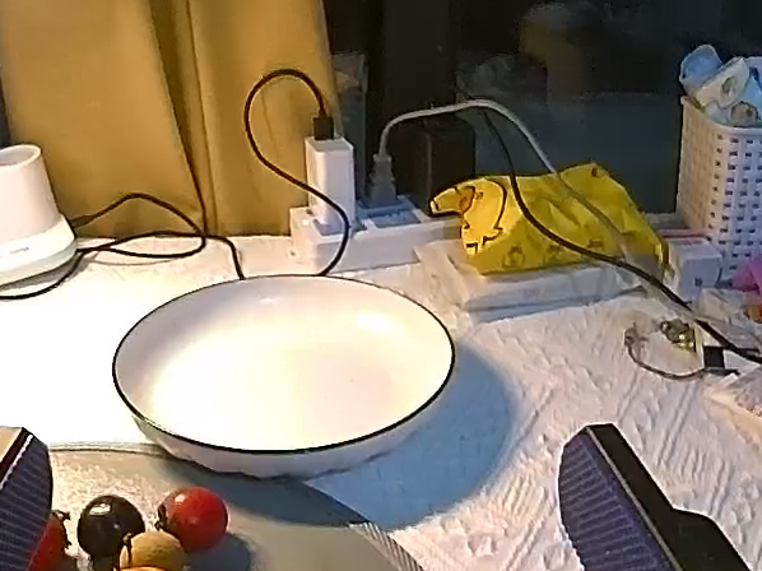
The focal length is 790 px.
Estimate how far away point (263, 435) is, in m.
0.38
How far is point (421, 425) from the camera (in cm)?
38.9
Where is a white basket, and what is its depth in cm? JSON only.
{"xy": [749, 189], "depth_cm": 47.7}
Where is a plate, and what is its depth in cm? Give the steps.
Pixel: (289, 374)
Endpoints: (116, 387), (453, 364)
Span in the image = √((453 - 116)² + (387 - 364)²) = 338 px
Physical span ≈ 17.6 cm
Distance = focal length · physical span / span in the image = 790 · 17.6 / 338 = 41.1 cm
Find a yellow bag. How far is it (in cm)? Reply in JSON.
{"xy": [502, 241], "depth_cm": 48.8}
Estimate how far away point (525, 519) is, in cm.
31.8
